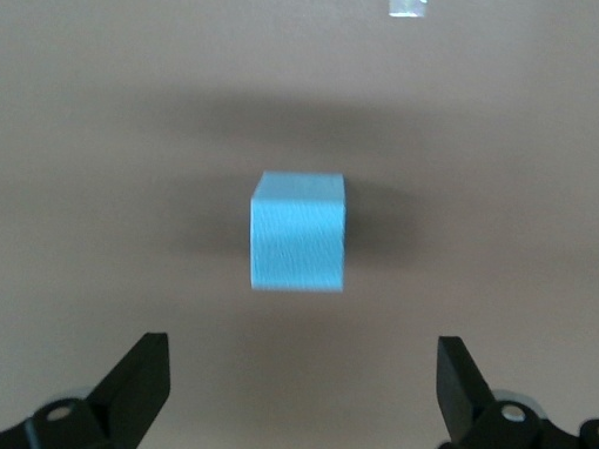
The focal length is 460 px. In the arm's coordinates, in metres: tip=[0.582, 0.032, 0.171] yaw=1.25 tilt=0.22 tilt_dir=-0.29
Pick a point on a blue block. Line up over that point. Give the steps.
Blue block: at (297, 207)
Where the gripper would land: (314, 220)
Gap right in the image: about -0.010 m
Gap up in the image: about 0.007 m
Image right, in the arm's axes = (cos(yaw), sin(yaw)) = (cos(1.25), sin(1.25)) = (0.315, 0.949)
Image up, in the arm's axes = (-sin(yaw), cos(yaw)) = (-0.949, 0.315)
Move = gap right * image right + gap up * image up = -0.010 * (0.315, 0.949) + 0.007 * (-0.949, 0.315) = (-0.010, -0.007) m
New position = tip + move = (0.582, 0.032) + (-0.010, -0.007) = (0.572, 0.025) m
Length of the move = sqrt((-0.010)^2 + (-0.007)^2) = 0.012 m
Lined up to begin with (within 0.02 m)? 0.012 < 0.02, so yes
